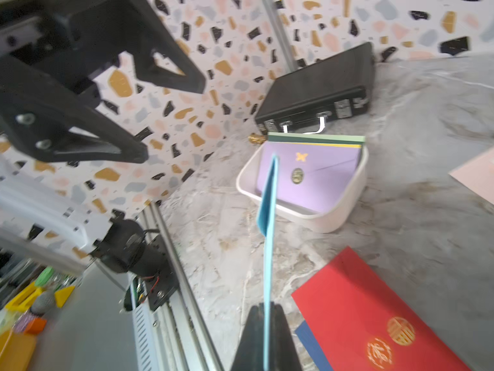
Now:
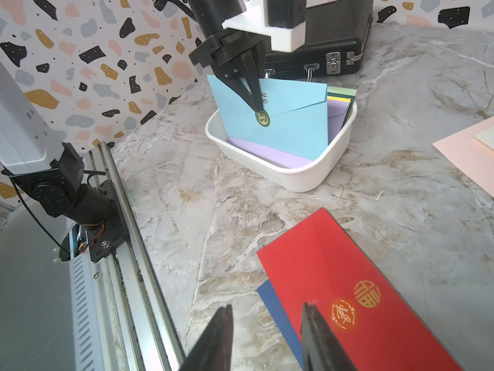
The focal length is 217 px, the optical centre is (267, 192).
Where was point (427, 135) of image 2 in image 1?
[443, 165]
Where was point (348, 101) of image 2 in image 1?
[358, 147]
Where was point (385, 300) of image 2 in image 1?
[419, 337]
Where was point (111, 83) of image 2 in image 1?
[158, 153]
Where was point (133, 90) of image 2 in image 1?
[175, 155]
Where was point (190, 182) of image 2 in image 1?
[227, 231]
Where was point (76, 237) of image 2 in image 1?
[136, 289]
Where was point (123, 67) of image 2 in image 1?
[167, 138]
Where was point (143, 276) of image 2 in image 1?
[193, 322]
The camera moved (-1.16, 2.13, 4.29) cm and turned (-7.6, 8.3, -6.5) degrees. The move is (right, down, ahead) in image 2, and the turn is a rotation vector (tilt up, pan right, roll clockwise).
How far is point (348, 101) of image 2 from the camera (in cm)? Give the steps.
Same point in image 1: (358, 147)
Lens distortion: small, but non-square pixels can throw off triangulation
Depth ~ 30.3 cm
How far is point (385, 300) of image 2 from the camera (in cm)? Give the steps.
Same point in image 1: (419, 337)
Lens distortion: small, but non-square pixels can throw off triangulation
Depth ~ 22.2 cm
